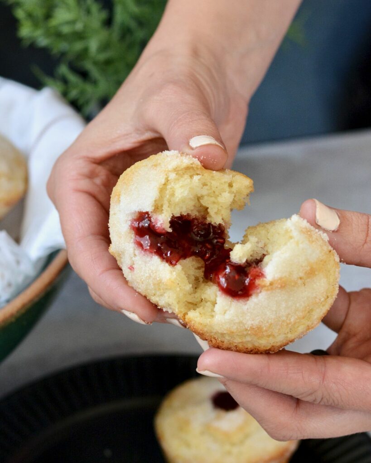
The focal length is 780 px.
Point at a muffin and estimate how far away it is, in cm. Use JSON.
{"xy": [217, 266], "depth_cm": 27.3}
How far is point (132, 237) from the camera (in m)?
0.270
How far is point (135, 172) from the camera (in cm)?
27.3
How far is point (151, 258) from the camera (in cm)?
26.6
